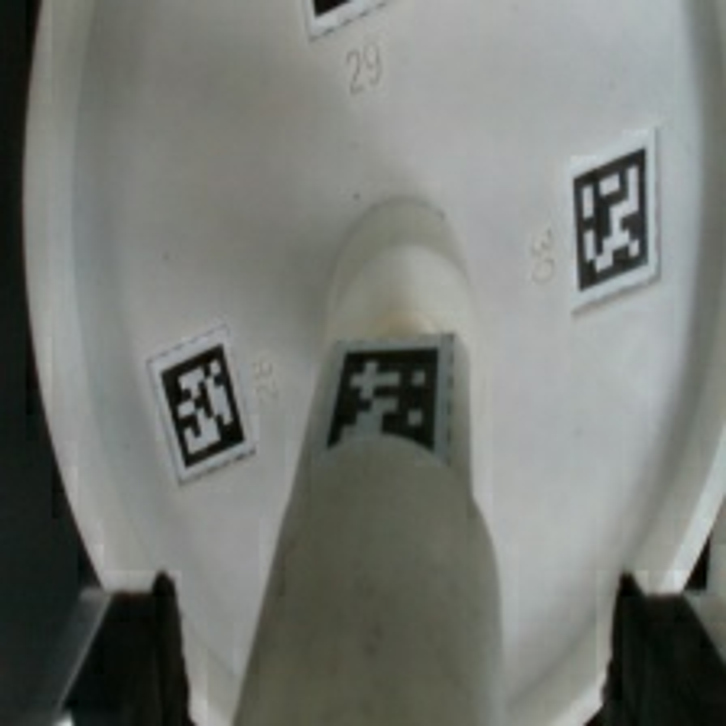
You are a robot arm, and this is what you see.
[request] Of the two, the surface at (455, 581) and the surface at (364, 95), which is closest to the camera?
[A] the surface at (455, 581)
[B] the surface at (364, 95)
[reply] [A]
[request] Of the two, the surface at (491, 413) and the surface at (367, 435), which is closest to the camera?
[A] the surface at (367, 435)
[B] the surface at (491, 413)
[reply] [A]
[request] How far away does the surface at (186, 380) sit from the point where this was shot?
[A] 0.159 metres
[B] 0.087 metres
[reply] [A]
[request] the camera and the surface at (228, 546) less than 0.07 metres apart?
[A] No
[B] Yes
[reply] [A]
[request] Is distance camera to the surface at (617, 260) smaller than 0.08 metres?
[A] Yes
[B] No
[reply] [B]
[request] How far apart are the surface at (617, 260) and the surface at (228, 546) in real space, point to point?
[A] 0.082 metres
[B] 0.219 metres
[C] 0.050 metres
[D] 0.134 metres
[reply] [D]
